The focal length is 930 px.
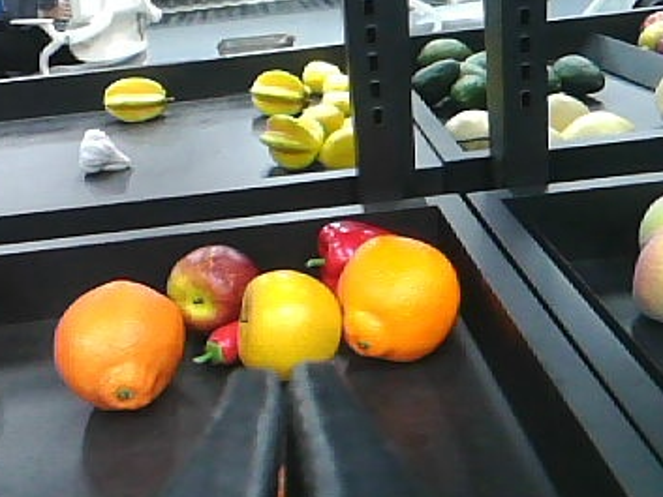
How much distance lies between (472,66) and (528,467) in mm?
885

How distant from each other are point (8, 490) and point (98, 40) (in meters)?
2.918

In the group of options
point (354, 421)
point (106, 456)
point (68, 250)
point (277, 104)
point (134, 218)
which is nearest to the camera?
point (354, 421)

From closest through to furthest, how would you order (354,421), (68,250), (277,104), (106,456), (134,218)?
(354,421) < (106,456) < (68,250) < (134,218) < (277,104)

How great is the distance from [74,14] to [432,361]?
9.108 feet

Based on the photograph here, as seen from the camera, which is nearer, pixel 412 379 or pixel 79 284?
pixel 412 379

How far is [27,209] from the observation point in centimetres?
91.9

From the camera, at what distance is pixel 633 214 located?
0.850m

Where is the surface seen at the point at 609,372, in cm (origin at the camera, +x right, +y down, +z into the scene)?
(16.0, 7.1, 55.4)

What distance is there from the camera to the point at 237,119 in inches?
56.89

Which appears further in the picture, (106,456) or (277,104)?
(277,104)

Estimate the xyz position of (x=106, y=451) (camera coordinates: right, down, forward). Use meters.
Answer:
(-0.155, 0.139, 0.639)

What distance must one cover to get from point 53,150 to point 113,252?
1.996 ft

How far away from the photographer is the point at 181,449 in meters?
0.634

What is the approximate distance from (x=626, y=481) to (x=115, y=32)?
123.83 inches

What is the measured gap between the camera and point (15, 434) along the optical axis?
0.669 m

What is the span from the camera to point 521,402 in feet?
2.033

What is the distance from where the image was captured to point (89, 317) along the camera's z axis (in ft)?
2.152

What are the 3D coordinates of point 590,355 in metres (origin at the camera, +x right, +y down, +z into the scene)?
(0.155, 0.064, 0.572)

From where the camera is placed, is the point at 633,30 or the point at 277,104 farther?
the point at 633,30

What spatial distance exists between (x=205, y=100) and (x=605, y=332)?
1.111 meters

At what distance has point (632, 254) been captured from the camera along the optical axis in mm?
866

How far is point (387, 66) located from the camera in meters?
0.812
